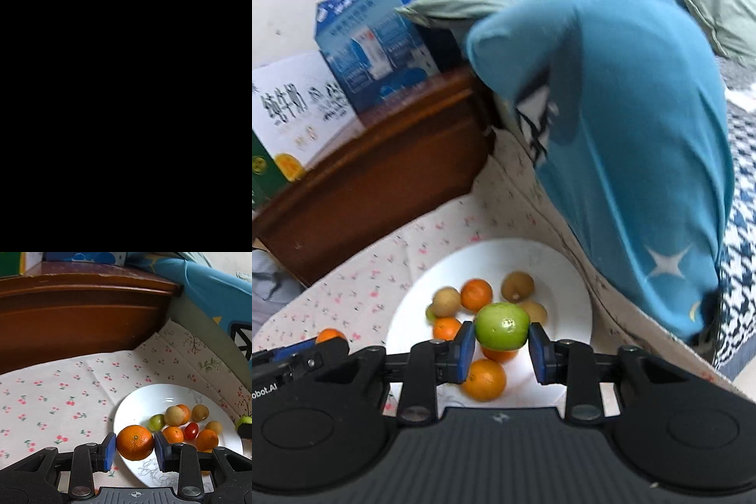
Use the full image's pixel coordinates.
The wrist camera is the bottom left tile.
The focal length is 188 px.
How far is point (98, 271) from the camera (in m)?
0.287
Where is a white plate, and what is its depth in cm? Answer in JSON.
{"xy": [136, 400], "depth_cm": 28.9}
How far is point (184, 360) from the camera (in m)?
0.353
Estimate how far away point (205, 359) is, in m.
0.325
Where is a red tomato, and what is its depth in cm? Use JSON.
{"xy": [190, 430], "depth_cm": 25.8}
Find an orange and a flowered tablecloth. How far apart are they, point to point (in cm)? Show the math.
Orange: at (135, 442), depth: about 13.5 cm
Flowered tablecloth: at (40, 398), depth: about 25.7 cm
Gap in the image plane: about 14.5 cm
Depth gap = 25.7 - 13.5 = 12.2 cm
Straight-line distance = sqrt(gap in the image plane^2 + depth gap^2) = sqrt(14.5^2 + 12.2^2) = 18.9 cm
